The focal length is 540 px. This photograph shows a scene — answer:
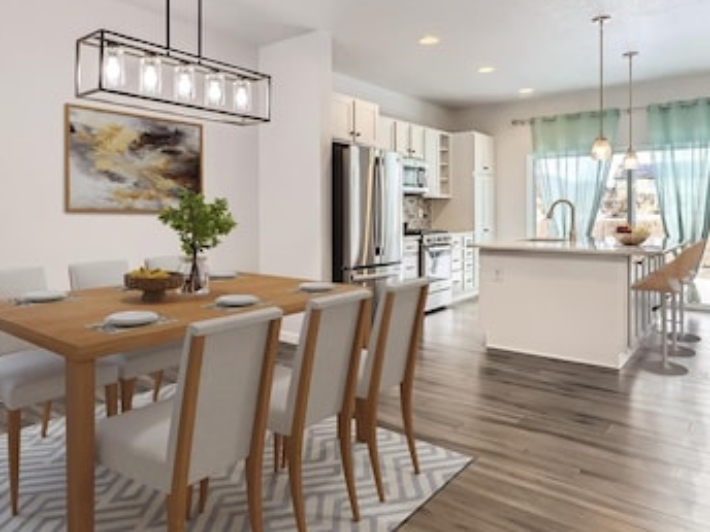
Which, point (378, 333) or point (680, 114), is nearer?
point (378, 333)

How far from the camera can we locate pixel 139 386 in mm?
3520

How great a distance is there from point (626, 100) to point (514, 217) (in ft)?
6.36

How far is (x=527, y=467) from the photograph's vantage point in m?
2.74

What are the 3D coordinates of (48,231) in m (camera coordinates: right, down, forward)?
(-2.01, -0.22, 3.26)

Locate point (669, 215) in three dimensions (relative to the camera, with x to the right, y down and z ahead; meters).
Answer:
(3.48, -0.62, 6.79)

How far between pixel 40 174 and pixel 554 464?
130 inches

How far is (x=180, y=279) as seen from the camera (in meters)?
2.48

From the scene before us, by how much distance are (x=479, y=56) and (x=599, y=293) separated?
8.30 feet

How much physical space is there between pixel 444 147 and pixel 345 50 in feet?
9.15

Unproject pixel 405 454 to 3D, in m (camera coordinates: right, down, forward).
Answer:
(0.21, 0.89, 2.78)

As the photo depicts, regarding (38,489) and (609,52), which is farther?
(609,52)

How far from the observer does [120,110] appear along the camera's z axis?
359 centimetres

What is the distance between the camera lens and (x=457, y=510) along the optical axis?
232 centimetres

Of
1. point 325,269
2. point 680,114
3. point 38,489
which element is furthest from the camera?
point 680,114

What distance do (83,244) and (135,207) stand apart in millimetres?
473

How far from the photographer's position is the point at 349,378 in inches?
88.1

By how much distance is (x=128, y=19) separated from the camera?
359 centimetres

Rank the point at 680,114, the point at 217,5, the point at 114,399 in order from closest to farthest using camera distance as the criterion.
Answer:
the point at 114,399 → the point at 217,5 → the point at 680,114

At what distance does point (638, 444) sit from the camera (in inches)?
121

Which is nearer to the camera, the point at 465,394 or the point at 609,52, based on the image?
the point at 465,394

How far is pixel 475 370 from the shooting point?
4225 mm

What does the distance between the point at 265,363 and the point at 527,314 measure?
11.1 feet
